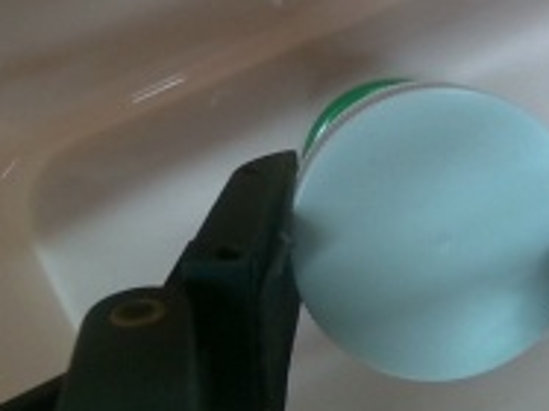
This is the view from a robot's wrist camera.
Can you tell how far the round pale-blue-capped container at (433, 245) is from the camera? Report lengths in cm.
8.0cm
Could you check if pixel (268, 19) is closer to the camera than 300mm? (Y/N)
Y
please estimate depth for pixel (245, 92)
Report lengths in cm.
14.7cm
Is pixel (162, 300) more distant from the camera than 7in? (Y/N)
N
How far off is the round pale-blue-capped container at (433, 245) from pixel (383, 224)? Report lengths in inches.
0.3in
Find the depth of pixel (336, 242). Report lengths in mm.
83mm
